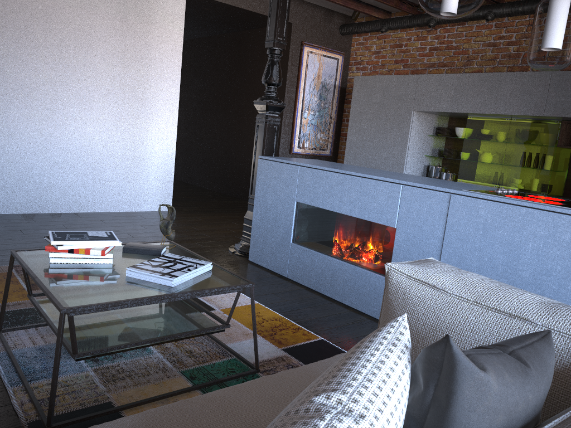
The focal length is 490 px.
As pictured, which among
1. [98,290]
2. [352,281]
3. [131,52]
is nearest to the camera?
[98,290]

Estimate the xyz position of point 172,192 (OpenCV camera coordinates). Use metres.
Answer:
(-1.31, -0.29, 5.72)

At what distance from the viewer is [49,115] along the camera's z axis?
4.74m

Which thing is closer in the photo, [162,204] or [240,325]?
[162,204]

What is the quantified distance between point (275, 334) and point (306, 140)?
4.56m

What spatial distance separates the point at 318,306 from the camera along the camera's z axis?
306 centimetres

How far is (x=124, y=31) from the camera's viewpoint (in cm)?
503

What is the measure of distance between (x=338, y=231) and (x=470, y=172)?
273cm

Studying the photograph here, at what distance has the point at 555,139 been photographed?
461 cm

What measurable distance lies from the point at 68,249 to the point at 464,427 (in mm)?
1772

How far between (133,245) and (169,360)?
56 centimetres

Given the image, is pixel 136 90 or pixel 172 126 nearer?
pixel 136 90

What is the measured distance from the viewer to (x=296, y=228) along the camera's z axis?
3.48 m

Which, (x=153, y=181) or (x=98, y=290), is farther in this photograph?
(x=153, y=181)

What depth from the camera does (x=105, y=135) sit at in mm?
5119

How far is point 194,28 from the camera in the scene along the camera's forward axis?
291 inches

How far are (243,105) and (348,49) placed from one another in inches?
66.3

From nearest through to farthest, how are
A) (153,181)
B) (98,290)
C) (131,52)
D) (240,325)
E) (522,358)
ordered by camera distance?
(522,358)
(98,290)
(240,325)
(131,52)
(153,181)

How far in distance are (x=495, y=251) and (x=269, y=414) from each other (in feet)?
5.31

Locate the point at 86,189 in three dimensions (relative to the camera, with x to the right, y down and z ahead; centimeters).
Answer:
(-205, -29, 510)

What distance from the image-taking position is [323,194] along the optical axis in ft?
10.6

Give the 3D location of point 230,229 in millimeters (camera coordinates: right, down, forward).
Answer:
(-565, 125, 5084)

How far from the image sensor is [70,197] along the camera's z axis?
502cm
